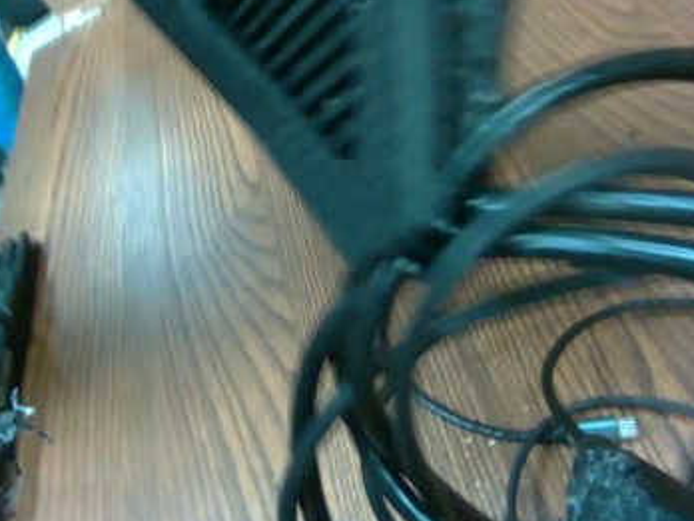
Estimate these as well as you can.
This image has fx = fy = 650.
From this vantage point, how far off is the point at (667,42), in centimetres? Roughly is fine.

Looks like 41cm.

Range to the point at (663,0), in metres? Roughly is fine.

Somewhere near 0.43m.

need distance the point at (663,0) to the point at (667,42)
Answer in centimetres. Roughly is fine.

It's about 4cm.

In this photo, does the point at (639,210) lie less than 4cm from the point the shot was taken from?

no

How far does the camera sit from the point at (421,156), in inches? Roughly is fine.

Depth: 3in.

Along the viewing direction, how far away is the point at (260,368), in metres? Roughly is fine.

Close to 0.38m.

